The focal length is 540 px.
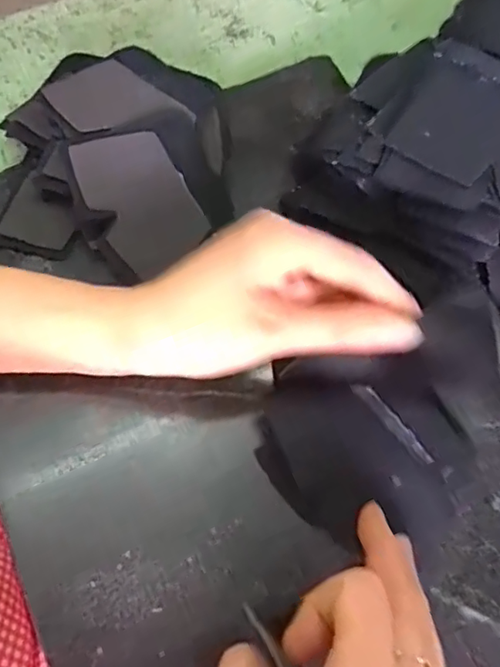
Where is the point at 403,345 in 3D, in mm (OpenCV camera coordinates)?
(64, 5, 234)

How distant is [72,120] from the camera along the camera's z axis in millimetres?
301

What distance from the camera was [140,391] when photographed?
295 millimetres

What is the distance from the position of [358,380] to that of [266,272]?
0.280 ft

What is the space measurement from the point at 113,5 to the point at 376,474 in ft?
1.291

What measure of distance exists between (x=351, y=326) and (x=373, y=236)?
9.0 centimetres

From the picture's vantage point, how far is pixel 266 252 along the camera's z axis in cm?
23.1

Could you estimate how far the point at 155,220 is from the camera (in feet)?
1.004

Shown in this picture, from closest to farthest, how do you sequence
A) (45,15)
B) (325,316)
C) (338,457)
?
(325,316), (338,457), (45,15)

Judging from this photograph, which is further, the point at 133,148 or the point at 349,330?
the point at 133,148

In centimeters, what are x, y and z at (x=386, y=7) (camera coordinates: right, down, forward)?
(11.1, -26.7, 43.8)

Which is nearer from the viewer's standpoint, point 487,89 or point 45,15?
point 487,89

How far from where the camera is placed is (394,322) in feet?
0.762

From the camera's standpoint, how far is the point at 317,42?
419 millimetres

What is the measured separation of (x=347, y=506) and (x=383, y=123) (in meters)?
0.196

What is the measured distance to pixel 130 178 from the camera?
11.76 inches

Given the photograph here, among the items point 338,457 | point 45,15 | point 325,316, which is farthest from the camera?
point 45,15

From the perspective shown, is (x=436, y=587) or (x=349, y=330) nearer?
(x=349, y=330)

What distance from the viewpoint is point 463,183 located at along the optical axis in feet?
0.902

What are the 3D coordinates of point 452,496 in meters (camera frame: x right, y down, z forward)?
(0.103, 0.082, 0.288)

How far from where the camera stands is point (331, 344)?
0.764 feet

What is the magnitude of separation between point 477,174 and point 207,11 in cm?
26.8

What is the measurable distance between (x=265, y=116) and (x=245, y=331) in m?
0.191
